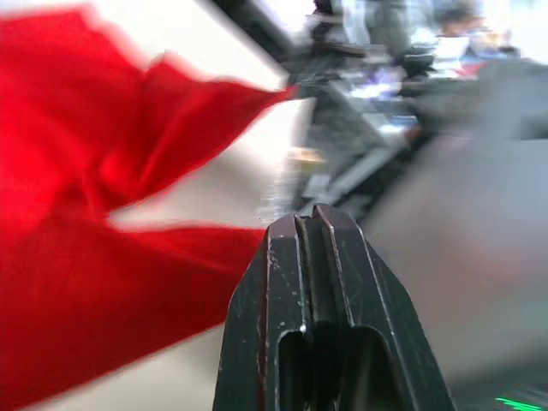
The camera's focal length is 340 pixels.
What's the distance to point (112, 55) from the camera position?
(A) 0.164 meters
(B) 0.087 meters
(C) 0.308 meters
C

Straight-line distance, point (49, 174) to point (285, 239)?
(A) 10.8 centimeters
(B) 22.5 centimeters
B

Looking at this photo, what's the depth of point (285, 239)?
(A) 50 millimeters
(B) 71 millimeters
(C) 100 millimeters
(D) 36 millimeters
B

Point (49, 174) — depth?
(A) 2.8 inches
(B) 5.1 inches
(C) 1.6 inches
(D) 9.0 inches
D

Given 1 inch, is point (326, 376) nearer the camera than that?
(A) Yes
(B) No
B

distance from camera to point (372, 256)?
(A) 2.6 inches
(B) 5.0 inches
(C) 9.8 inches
A

